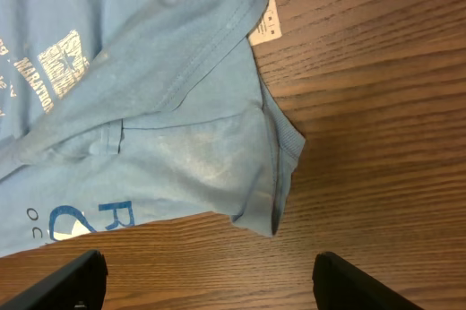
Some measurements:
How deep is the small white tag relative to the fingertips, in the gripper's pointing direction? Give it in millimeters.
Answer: approximately 140 mm
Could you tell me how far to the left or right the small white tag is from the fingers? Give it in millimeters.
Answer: right: 38 mm
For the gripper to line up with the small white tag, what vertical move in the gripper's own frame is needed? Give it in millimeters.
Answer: up: 68 mm
